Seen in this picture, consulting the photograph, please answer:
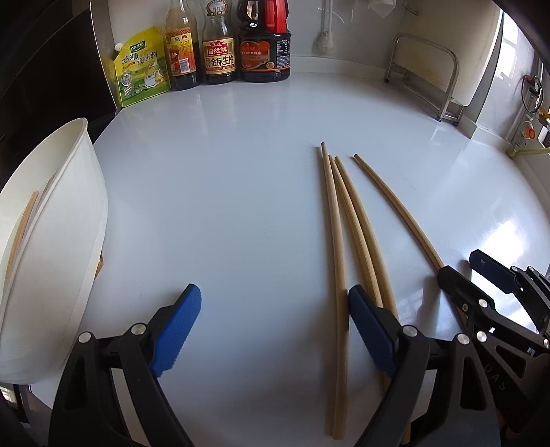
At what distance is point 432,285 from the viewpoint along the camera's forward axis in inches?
4.71

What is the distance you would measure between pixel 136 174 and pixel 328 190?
192 millimetres

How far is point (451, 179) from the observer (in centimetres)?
18.8

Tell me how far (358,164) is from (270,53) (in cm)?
27.7

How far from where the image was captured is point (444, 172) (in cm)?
19.4

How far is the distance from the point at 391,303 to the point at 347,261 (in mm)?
41

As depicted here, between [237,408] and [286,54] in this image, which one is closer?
[237,408]

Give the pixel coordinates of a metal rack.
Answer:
(455, 70)

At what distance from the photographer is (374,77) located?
39.8 centimetres

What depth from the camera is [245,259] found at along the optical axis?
5.25 inches

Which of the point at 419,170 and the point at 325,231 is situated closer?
the point at 325,231

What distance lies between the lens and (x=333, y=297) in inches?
4.68

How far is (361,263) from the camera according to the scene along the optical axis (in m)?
0.131

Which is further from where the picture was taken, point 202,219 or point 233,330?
point 202,219

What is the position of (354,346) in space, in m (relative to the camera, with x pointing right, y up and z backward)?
(0.046, -0.067, -0.102)

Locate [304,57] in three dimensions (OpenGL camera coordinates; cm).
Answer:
(6.9, 39.7, -35.7)

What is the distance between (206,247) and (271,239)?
44mm

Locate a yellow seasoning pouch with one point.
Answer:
[143, 69]

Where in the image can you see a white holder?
[62, 224]

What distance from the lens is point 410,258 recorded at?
13.2 cm
